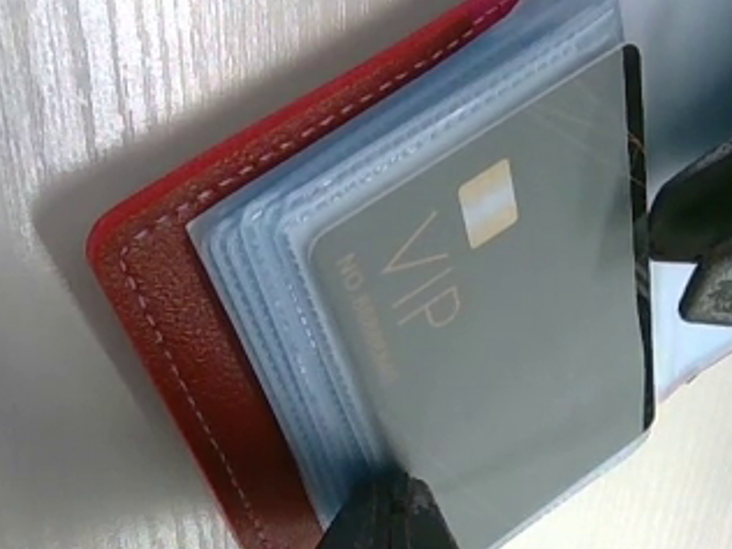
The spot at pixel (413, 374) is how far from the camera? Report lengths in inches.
5
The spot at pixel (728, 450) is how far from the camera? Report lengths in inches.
9
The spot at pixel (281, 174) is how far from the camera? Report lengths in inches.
5
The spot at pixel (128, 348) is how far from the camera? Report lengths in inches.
5
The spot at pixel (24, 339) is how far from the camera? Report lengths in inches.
4
